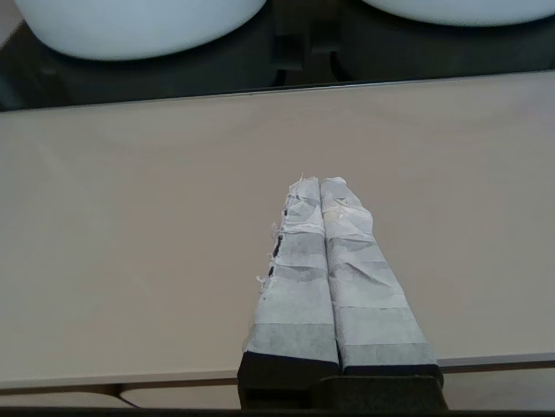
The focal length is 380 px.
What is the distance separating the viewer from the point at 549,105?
33.0cm

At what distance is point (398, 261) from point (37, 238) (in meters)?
0.258

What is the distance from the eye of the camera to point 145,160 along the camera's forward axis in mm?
322

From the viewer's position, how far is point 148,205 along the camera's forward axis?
290 millimetres

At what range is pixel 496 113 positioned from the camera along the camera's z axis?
1.078 feet

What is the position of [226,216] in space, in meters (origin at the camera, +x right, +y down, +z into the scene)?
(-0.037, 0.006, 0.276)

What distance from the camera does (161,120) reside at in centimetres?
35.4

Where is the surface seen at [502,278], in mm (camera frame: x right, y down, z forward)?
(143, 44, 232)

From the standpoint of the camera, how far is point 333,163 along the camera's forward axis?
0.303 metres

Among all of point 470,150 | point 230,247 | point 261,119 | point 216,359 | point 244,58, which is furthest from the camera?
point 244,58

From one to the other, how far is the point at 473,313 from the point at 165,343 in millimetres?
184

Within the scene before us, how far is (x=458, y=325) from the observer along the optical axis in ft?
0.706

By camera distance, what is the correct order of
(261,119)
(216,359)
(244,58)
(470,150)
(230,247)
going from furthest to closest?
1. (244,58)
2. (261,119)
3. (470,150)
4. (230,247)
5. (216,359)

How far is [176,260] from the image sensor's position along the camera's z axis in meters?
0.255

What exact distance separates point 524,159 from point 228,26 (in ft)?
1.097

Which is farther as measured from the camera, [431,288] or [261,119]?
[261,119]

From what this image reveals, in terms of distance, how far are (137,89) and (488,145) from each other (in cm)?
33.6

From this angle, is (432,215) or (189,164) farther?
(189,164)

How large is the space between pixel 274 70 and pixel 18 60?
308mm

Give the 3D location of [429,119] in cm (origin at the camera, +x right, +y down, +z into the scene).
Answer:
(13.4, -7.9, 32.9)

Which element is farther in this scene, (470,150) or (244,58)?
(244,58)

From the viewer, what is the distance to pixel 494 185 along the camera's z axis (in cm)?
27.7

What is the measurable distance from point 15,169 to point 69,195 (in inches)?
2.74
